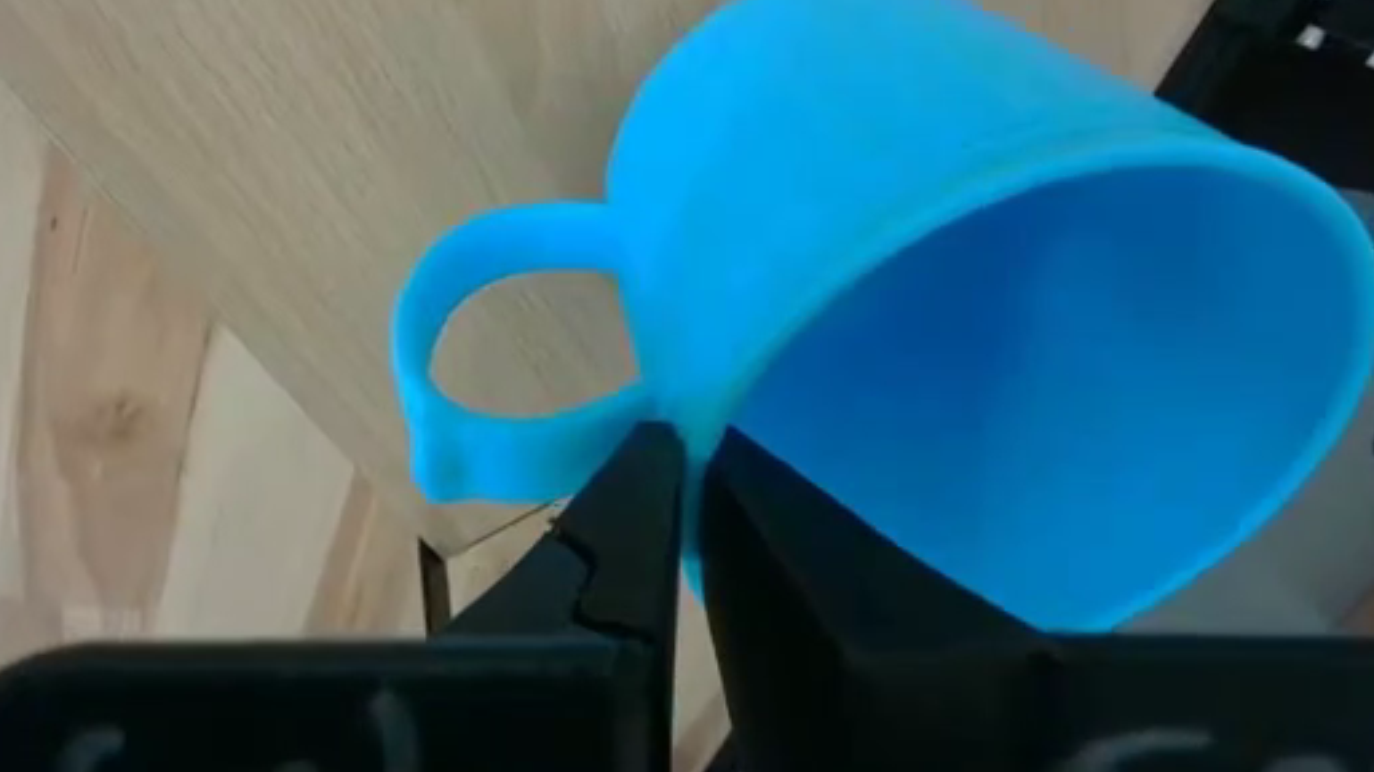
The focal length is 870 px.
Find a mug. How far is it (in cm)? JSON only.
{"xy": [1005, 296], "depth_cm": 15.2}
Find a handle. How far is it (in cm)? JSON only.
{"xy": [499, 459], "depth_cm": 11.2}
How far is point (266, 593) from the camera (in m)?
0.269
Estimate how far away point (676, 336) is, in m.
0.109
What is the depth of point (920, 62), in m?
0.109
